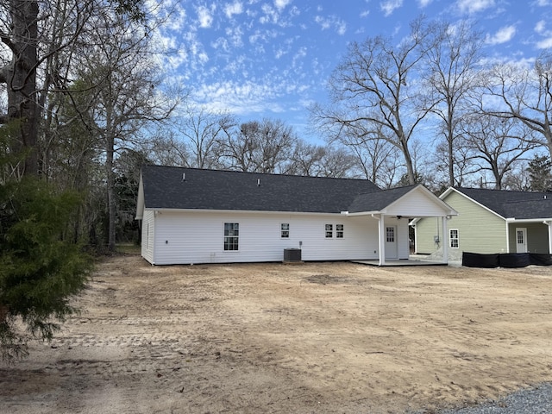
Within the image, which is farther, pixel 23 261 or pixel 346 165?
pixel 346 165

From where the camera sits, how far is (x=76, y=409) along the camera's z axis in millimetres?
3555

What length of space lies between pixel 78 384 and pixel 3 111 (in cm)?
748

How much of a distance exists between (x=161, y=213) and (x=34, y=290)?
47.0 ft

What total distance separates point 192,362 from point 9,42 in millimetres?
5262

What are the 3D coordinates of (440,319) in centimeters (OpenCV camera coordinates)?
(316, 217, 754)

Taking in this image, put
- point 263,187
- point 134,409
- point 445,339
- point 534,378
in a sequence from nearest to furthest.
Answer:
point 134,409 < point 534,378 < point 445,339 < point 263,187

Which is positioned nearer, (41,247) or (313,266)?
(41,247)

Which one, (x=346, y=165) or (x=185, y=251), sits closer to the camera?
(x=185, y=251)

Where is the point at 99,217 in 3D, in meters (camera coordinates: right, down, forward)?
(-13.72, 0.84, 30.48)

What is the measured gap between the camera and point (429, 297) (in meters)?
10.1

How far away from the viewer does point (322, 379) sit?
4.37 meters

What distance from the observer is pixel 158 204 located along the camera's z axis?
17.3m

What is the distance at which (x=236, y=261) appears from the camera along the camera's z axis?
18.9 meters

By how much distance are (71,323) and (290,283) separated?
7.11 meters

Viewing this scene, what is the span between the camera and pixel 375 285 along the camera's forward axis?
1243cm

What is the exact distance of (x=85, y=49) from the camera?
6758 mm

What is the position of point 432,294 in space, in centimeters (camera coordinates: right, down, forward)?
(428, 239, 1072)

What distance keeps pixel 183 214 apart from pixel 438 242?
18.7 meters

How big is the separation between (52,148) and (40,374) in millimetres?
13503

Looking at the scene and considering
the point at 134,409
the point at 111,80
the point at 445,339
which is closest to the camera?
the point at 134,409

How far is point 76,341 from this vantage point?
577 centimetres

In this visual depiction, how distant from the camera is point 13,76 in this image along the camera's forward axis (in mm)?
5500
